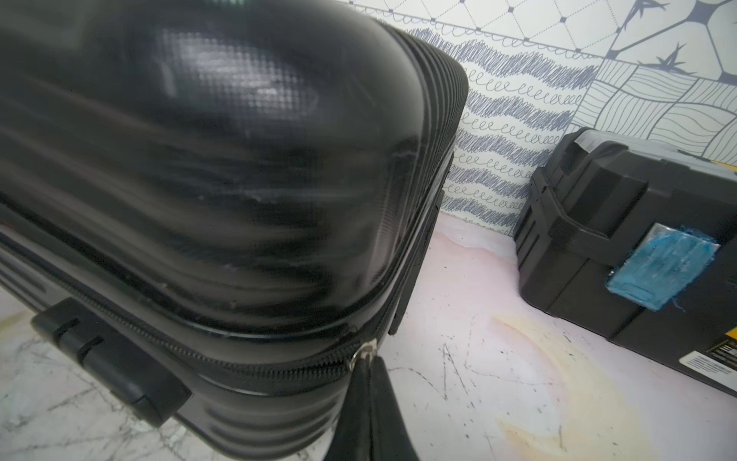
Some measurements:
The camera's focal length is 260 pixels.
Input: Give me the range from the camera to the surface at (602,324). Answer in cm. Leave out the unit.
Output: 29.3
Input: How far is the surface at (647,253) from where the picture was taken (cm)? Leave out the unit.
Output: 23.5
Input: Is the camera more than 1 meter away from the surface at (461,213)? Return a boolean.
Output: false
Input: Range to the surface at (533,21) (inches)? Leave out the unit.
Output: 14.1
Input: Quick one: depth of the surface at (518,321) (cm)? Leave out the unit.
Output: 30.0
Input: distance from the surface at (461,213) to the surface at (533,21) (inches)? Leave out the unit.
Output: 11.2
